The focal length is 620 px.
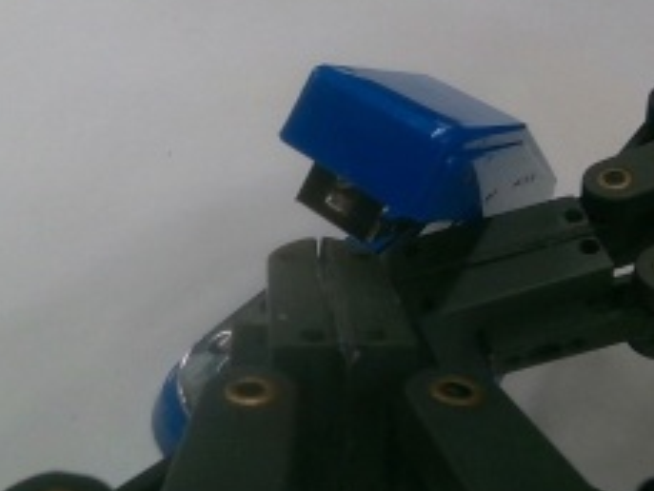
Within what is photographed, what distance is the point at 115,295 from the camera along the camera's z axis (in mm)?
162

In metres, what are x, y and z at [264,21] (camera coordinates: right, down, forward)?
(-0.030, -0.106, 0.293)

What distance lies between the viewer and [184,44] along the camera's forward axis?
0.263m

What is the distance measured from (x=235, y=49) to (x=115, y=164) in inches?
3.74

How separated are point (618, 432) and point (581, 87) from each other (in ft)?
0.616

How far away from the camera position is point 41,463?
0.126 metres

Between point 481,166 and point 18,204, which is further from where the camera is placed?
point 18,204

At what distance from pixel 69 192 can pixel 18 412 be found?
77mm

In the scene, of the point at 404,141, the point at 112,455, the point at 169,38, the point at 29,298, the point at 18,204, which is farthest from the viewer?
the point at 169,38

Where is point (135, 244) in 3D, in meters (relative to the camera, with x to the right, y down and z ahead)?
(-0.056, 0.000, 0.176)

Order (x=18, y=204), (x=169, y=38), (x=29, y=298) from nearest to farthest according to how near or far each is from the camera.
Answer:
(x=29, y=298), (x=18, y=204), (x=169, y=38)

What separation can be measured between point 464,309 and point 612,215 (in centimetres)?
3.2

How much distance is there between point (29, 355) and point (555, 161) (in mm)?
202

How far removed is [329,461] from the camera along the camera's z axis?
0.073 metres

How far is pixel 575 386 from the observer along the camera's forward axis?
172 millimetres

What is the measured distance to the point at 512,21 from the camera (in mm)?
343

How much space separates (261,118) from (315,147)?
0.463 ft

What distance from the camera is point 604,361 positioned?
0.594 feet

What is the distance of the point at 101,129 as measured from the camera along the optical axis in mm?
211

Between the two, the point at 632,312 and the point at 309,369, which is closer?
the point at 309,369

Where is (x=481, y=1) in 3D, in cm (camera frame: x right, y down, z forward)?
(8.4, -13.6, 35.8)

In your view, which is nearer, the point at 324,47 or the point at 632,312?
the point at 632,312

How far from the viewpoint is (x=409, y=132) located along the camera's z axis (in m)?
0.095
